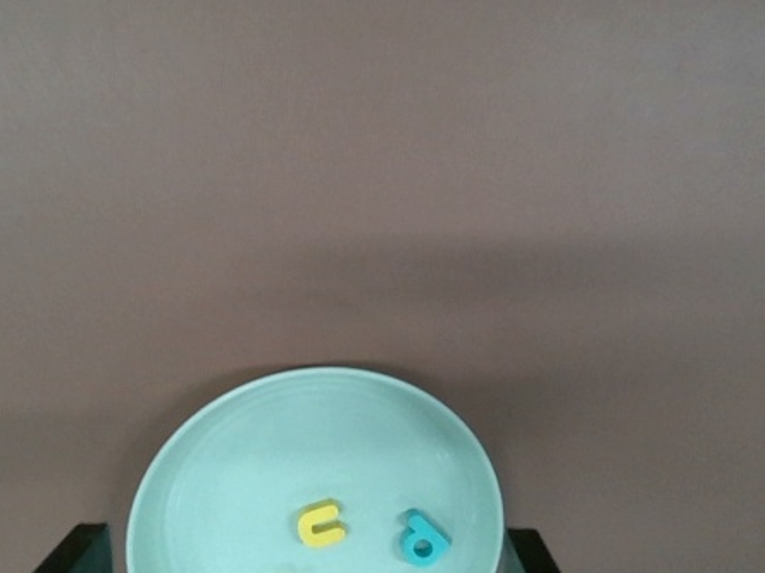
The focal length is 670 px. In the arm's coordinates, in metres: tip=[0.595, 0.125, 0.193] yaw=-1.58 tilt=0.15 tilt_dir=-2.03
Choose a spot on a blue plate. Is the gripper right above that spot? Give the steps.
Blue plate: pixel (355, 439)
Where the gripper would land: (283, 349)
Offset right in the image ≈ 0.037 m
Offset up in the image ≈ -0.053 m
Image right, in the arm's axes = (cos(yaw), sin(yaw)) = (cos(-1.58), sin(-1.58)) = (-0.009, -1.000)
Image up, in the arm's axes = (-sin(yaw), cos(yaw)) = (1.000, -0.009)
Move = offset right × image right + offset up × image up = 0.037 × (-0.009, -1.000) + (-0.053) × (1.000, -0.009) = (-0.053, -0.037) m
New position = tip + move = (0.595, 0.125) + (-0.053, -0.037) = (0.542, 0.088) m
Distance to move = √((-0.053)² + (-0.037)²) = 0.065 m
Lined up (within 0.02 m)? 0.065 ≥ 0.02, so no
